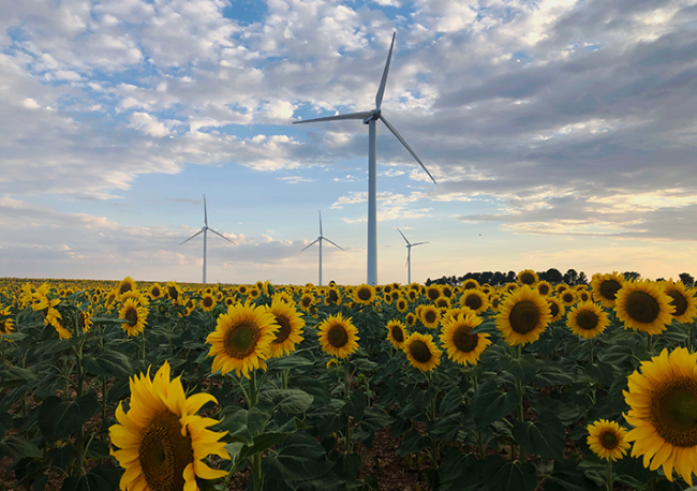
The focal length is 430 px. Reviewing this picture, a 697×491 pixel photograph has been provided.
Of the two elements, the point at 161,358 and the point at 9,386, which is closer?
the point at 9,386

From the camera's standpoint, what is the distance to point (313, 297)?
44.1 feet

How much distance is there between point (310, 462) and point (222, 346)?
1161 millimetres

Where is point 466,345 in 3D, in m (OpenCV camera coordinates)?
(1.55, 1.31, 5.62)

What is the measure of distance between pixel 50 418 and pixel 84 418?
1.00 ft

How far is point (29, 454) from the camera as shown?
4520 mm

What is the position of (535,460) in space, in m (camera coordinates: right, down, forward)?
(2.93, 3.37, 6.74)

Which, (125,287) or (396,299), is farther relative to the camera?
(396,299)

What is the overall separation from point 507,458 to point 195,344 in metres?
5.65

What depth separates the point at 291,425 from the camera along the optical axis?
11.1ft

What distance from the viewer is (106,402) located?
210 inches

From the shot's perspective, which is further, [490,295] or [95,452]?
[490,295]

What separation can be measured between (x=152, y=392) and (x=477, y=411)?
121 inches

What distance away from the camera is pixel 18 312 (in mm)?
9891

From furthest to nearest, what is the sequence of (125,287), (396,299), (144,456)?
1. (396,299)
2. (125,287)
3. (144,456)

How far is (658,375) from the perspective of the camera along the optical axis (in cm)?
275

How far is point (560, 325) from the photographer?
9.07 metres

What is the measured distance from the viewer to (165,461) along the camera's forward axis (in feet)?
6.27

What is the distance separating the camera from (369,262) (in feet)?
152

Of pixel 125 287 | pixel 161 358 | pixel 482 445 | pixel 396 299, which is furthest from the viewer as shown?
pixel 396 299

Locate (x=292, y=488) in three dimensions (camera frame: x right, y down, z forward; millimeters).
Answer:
(-474, 2046, 3629)

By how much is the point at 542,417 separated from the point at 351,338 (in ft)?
8.69

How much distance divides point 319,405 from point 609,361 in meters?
3.47
